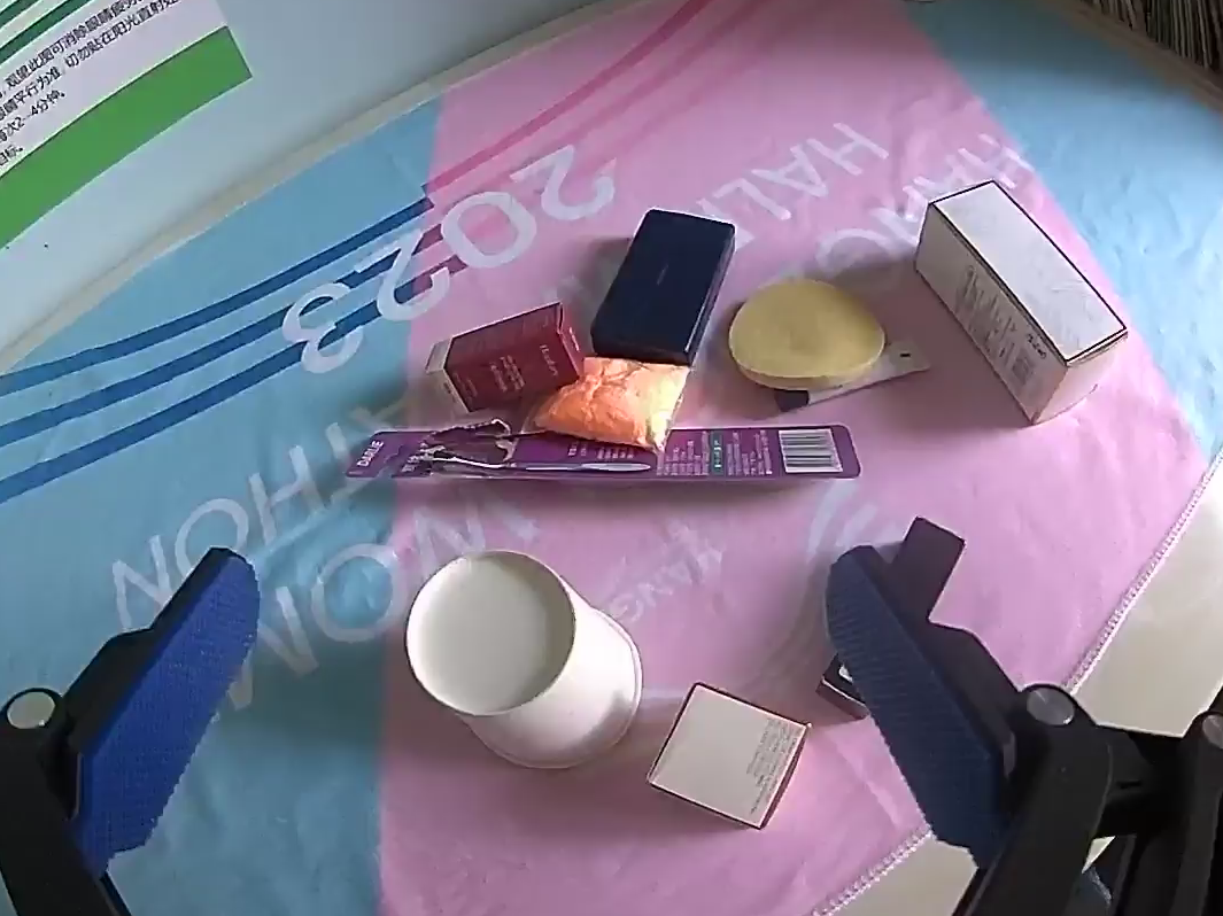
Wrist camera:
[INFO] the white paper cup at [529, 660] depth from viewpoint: 19 cm.
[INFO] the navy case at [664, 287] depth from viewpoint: 34 cm.
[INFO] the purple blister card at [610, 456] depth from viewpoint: 31 cm.
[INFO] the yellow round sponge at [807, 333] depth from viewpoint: 32 cm.
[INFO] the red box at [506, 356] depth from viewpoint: 32 cm.
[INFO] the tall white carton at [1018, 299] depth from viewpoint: 26 cm.
